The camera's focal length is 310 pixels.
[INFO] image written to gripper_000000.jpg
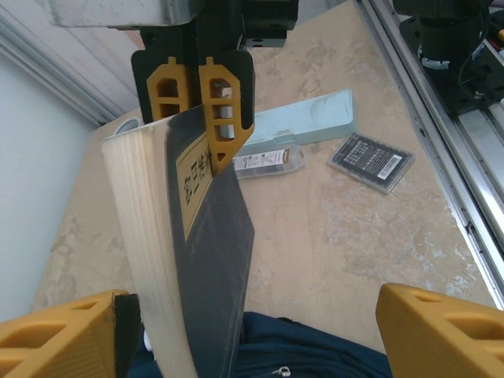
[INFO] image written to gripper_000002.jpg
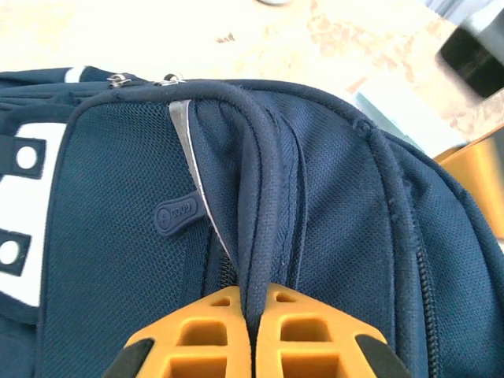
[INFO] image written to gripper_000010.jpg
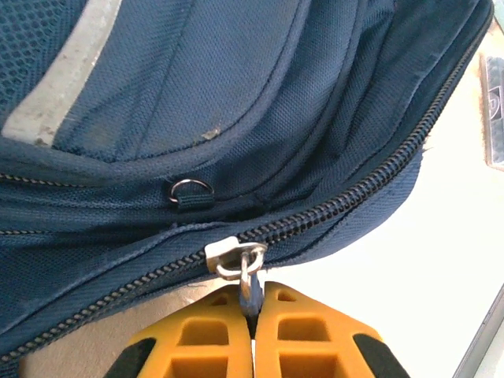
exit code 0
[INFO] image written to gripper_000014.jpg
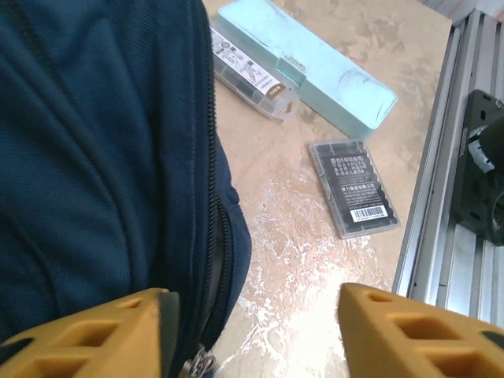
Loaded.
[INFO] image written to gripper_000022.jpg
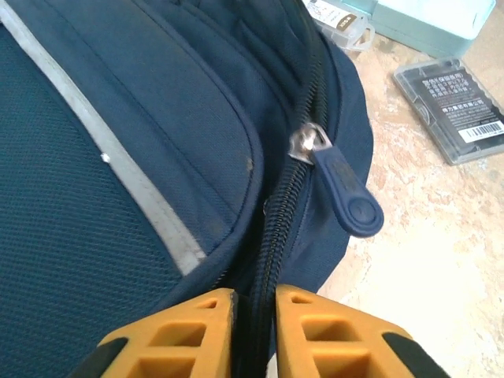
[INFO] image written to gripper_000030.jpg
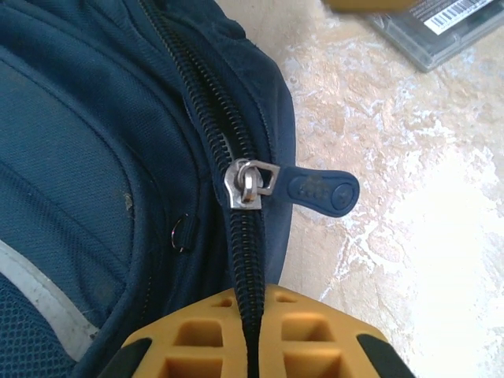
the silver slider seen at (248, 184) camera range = 3.3 inches
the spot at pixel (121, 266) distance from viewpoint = 4.7 inches
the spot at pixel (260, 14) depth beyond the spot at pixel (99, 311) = 2.8 inches
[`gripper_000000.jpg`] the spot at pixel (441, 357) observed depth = 2.5 inches
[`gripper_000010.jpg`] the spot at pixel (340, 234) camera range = 3.8 inches
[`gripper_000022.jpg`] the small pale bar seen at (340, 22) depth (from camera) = 10.0 inches
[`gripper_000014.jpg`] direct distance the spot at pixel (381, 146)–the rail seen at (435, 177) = 2.6 inches
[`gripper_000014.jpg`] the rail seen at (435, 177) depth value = 12.3 inches
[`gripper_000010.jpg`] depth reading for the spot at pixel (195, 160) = 4.1 inches
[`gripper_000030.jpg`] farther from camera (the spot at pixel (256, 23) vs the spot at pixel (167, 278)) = the spot at pixel (256, 23)
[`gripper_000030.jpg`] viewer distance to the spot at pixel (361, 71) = 6.5 inches
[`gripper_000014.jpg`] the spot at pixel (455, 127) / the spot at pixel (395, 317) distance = 13.7 inches
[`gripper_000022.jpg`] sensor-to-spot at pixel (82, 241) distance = 4.5 inches
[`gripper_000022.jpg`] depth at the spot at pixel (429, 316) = 6.7 inches
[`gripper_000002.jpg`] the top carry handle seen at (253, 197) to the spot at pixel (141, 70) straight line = 13.4 inches
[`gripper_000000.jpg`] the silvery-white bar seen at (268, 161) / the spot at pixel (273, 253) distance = 5.2 inches
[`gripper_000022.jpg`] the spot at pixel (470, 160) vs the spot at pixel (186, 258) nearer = the spot at pixel (186, 258)
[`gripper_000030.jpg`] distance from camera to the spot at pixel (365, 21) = 6.9 inches
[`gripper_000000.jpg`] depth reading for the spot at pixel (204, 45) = 5.6 inches
